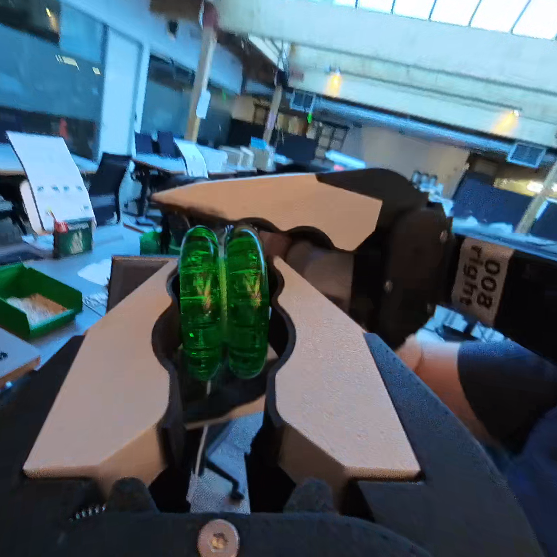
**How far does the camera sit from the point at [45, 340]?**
98.3 centimetres

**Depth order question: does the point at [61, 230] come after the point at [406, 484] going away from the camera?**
yep

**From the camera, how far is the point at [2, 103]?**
446.2 centimetres

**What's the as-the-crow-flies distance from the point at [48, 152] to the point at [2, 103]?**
434.2 centimetres

